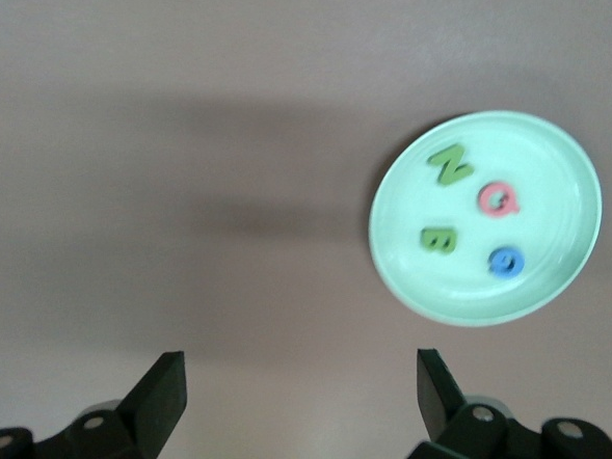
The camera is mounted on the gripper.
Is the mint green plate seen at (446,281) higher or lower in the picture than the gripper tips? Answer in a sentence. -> The mint green plate seen at (446,281) is higher in the picture.
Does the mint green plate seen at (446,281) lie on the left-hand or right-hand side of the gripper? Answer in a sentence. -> With respect to the fingers, the mint green plate is located on the right.
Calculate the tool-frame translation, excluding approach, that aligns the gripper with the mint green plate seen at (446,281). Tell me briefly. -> Go 5.0 inches right and 1.3 inches down.
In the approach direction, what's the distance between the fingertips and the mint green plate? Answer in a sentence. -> Counting only the direction the gripper points, the mint green plate is ahead of the jaw tips by 8.6 inches.
